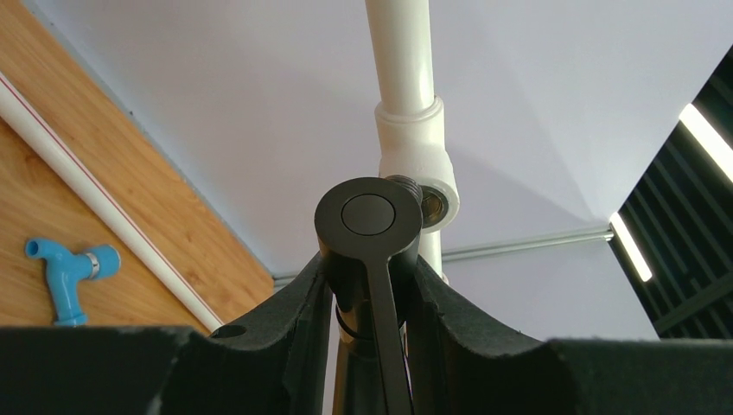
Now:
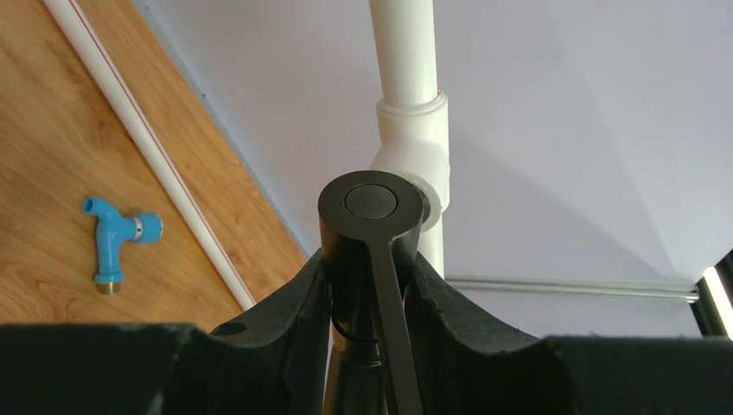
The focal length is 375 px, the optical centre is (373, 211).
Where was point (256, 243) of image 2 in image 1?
[211, 259]
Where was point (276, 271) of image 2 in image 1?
[236, 284]
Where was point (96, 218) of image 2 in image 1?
[43, 261]
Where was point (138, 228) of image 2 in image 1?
[94, 264]
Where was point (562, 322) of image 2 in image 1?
[510, 279]
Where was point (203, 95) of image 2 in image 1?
[131, 113]
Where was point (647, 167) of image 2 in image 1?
[563, 129]
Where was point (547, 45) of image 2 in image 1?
[470, 29]
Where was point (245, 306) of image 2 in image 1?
[213, 325]
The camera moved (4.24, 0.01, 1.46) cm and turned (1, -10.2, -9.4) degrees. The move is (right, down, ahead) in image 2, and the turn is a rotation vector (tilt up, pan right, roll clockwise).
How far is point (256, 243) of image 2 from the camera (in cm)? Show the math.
In image 1: (211, 259)
Lens distortion: small
Corrected for the turn = (211, 259) rotated by (-1, 10.2, 9.4) degrees = (279, 242)
Parallax in x = 279 - 256 = 23 px
Pixels from centre = 279 - 373 = -94 px
Depth = (focal length * move right - pixels from centre * move ahead) / parallax = (375 * 4.24 - (-94) * 1.46) / 23 = (1590 - (-137.24)) / 23 = 1727.24 / 23 = 75.1 cm
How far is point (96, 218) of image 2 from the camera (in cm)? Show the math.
In image 1: (43, 261)
Lens distortion: small
Corrected for the turn = (43, 261) rotated by (-1, 10.2, 9.4) degrees = (142, 218)
Parallax in x = 142 - 96 = 46 px
Pixels from centre = 142 - 373 = -231 px
Depth = (focal length * move right - pixels from centre * move ahead) / parallax = (375 * 4.24 - (-231) * 1.46) / 46 = (1590 - (-337.26)) / 46 = 1927.26 / 46 = 41.9 cm
